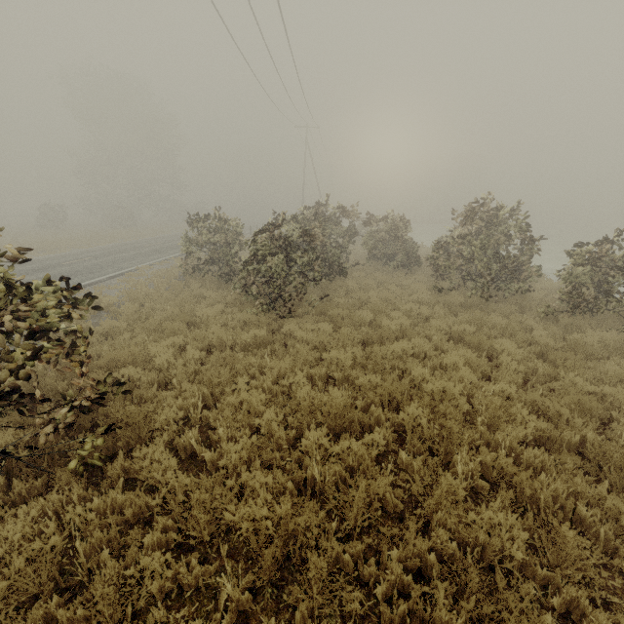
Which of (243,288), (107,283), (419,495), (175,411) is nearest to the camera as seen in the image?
(419,495)

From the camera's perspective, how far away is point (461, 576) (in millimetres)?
3002

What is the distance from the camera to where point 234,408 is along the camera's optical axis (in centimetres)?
546

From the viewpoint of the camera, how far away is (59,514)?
12.0ft

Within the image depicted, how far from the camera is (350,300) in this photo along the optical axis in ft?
36.3

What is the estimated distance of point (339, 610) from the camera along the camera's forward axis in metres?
2.94

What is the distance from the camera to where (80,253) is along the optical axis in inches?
754

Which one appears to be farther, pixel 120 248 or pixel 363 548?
pixel 120 248

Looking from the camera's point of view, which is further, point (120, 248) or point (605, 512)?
point (120, 248)

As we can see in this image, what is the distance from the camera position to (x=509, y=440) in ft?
15.4

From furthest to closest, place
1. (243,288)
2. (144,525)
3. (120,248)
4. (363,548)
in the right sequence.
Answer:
(120,248) → (243,288) → (144,525) → (363,548)

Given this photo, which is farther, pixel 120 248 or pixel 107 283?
pixel 120 248

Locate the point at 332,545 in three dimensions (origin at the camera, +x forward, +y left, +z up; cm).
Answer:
(327, -22, -245)

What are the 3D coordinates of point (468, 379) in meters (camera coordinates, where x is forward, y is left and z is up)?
(6.24, -3.13, -1.36)

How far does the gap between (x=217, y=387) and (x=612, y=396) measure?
744 centimetres

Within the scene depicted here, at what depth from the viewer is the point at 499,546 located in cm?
319

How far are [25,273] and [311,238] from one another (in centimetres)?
1339

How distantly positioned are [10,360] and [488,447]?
6255 millimetres

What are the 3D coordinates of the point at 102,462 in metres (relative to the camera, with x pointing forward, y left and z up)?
(4.16, 2.79, -2.01)

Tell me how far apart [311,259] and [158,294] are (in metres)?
5.48
